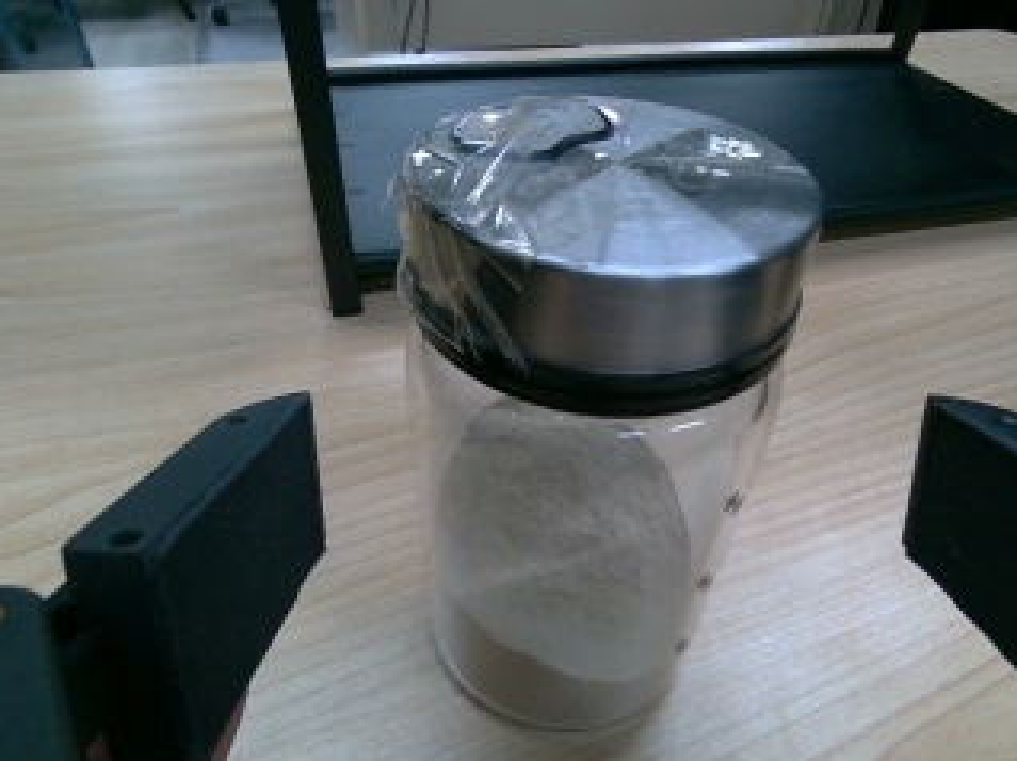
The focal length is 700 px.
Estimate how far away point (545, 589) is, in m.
0.108
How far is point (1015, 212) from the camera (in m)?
0.337
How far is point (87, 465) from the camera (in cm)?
18.4
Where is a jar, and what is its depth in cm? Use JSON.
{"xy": [612, 215], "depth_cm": 8.1}
